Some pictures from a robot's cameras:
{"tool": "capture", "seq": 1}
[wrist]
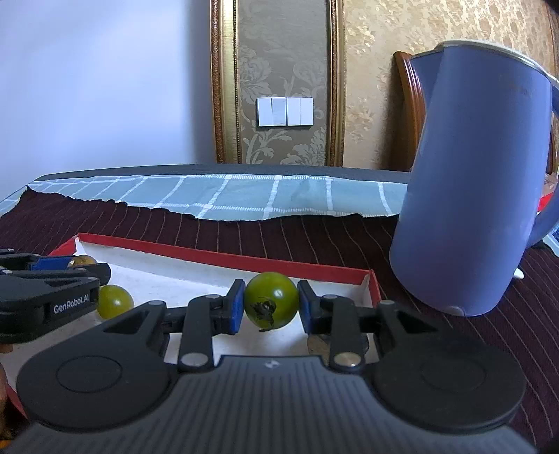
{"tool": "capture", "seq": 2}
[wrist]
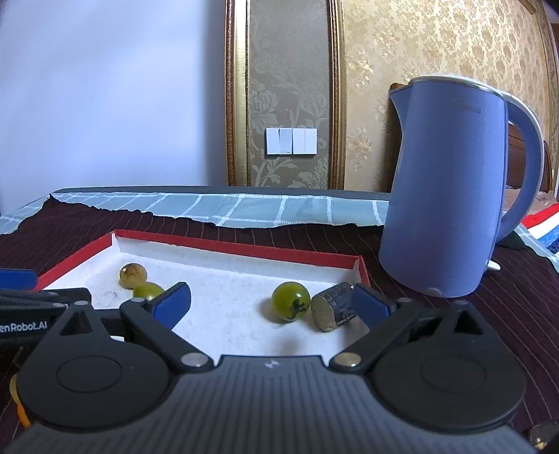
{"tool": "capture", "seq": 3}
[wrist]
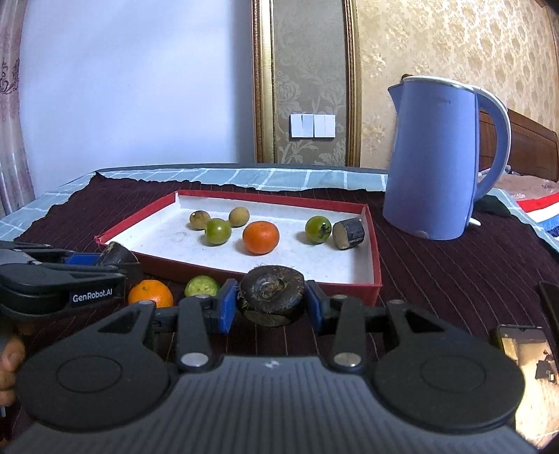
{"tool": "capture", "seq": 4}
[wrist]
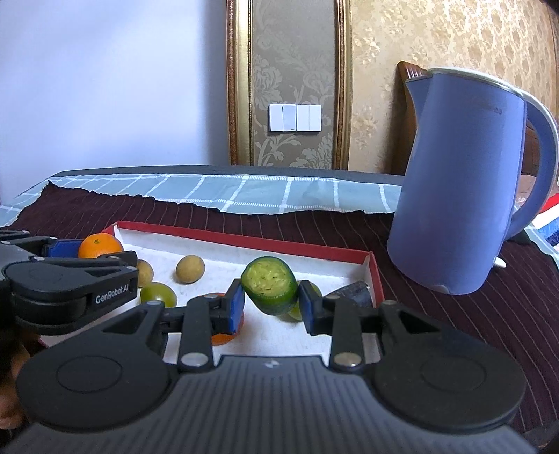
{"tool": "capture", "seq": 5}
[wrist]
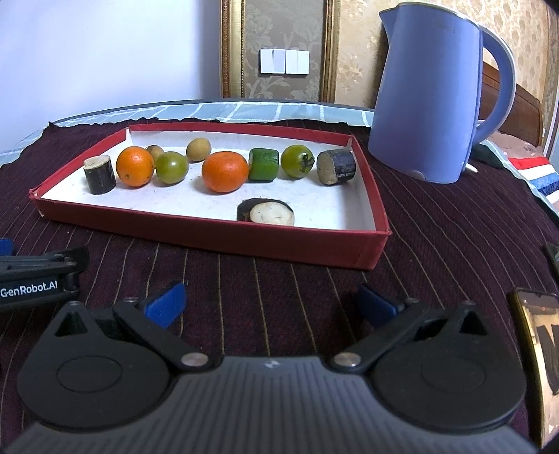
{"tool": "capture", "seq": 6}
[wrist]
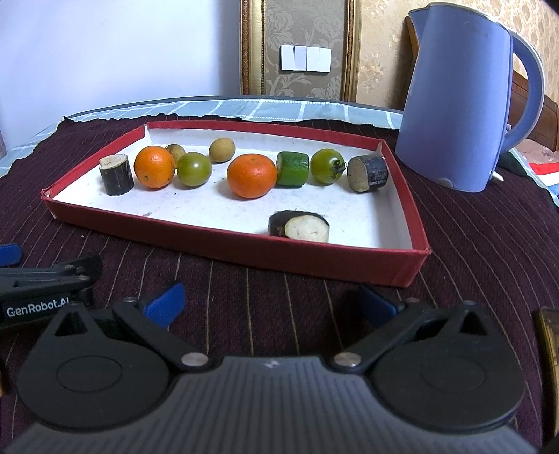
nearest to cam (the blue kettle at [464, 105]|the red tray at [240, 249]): The red tray
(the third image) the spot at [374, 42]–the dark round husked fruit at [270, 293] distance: 113.9 centimeters
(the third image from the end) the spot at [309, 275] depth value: 26.6 centimeters
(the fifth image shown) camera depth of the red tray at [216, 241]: 16.9 centimeters
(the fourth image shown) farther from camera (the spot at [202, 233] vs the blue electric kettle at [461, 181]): The spot at [202, 233]
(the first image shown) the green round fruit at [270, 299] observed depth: 12.0 centimeters
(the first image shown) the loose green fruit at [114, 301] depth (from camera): 16.0 centimeters
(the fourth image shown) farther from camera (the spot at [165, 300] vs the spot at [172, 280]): The spot at [172, 280]
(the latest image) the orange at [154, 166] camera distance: 22.0 centimeters
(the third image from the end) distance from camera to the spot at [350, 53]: 70.8 centimeters
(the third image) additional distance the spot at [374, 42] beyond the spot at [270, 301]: 71.2 centimeters
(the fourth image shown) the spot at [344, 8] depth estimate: 62.3 centimeters
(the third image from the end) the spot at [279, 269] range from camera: 13.8 centimeters
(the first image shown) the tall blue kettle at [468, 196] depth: 15.6 centimeters
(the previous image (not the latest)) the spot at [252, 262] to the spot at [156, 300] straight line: 8.5 centimeters
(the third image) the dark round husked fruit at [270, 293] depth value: 12.7 centimeters
